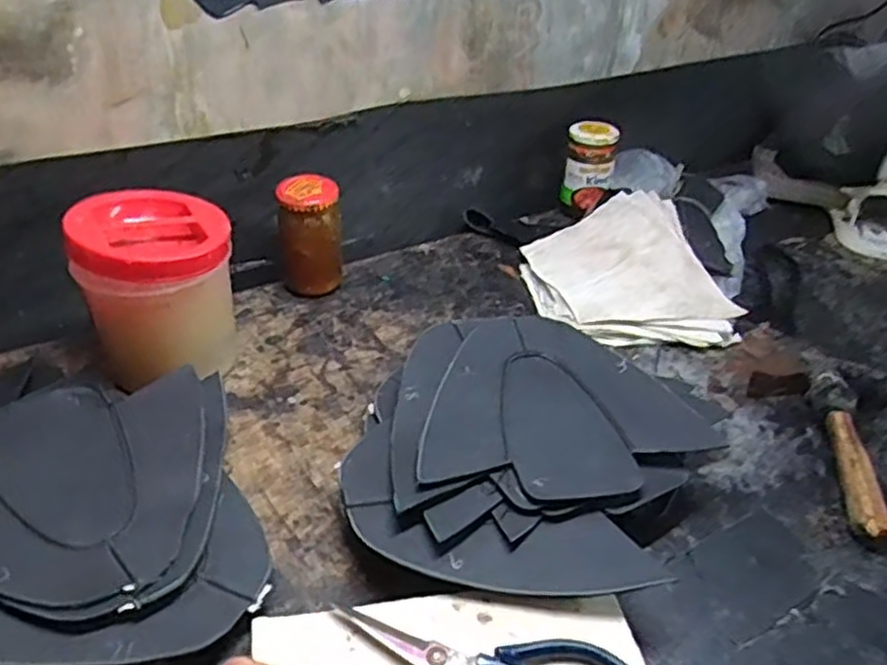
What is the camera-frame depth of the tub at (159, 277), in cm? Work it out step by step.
Edges: (131, 189), (131, 392)
True span across the view ≈ 17.0 cm
Span in pixels = 392 - 189 = 203 px
Focal length ≈ 730 px
Depth = focal length * true span / span in pixels = 730 * 17.0 / 203 = 61.1 cm
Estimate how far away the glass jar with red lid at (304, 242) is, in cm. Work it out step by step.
Edges: (306, 173), (313, 297)
True span across the view ≈ 12.7 cm
Span in pixels = sqrt((313 - 306)^2 + (297 - 173)^2) = 124 px
Depth = focal length * true span / span in pixels = 730 * 12.7 / 124 = 74.8 cm
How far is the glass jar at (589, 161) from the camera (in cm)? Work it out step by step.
Edges: (594, 120), (582, 213)
True span across the view ≈ 11.6 cm
Span in pixels = sqrt((594 - 582)^2 + (213 - 120)^2) = 94 px
Depth = focal length * true span / span in pixels = 730 * 11.6 / 94 = 90.1 cm
